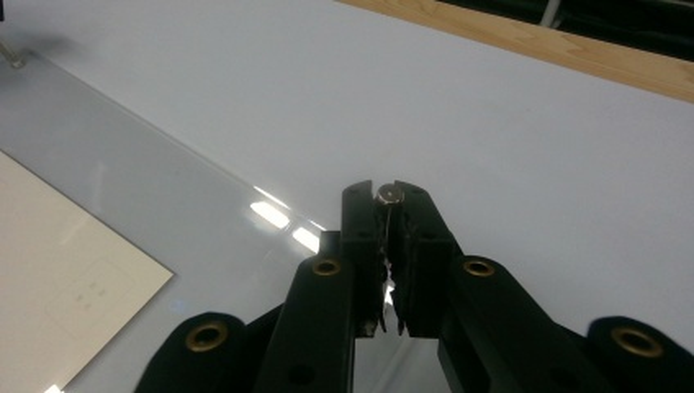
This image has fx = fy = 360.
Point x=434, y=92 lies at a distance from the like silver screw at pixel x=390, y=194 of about 138 mm.
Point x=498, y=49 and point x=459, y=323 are 225 mm apart.
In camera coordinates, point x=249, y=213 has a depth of 165 mm.
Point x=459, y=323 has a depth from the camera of 70 mm.
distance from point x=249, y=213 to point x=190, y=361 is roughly 116 mm
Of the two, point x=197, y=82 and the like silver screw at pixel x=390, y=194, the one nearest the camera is the like silver screw at pixel x=390, y=194.
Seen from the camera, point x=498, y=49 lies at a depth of 240 mm.
